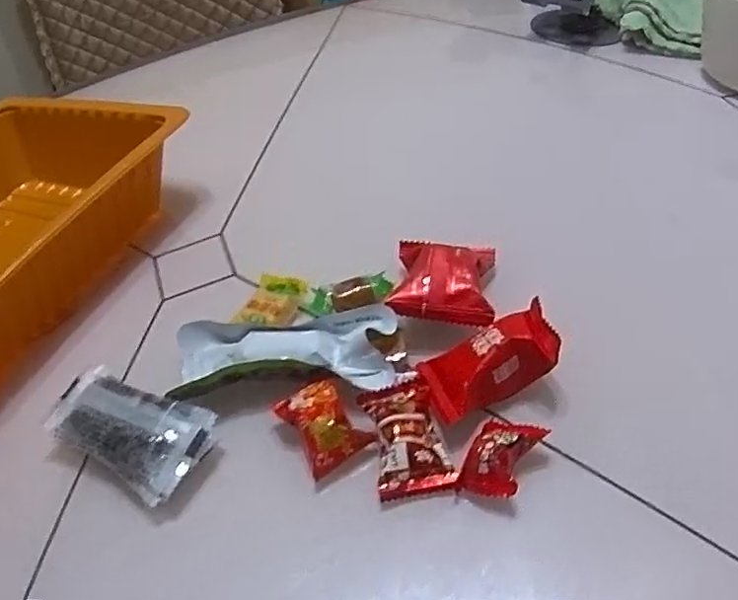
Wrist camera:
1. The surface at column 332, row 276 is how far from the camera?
About 415 mm.
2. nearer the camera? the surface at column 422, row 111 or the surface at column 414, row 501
The surface at column 414, row 501.
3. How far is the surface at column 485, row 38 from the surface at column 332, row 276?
About 334 mm.
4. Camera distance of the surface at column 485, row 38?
About 629 mm.
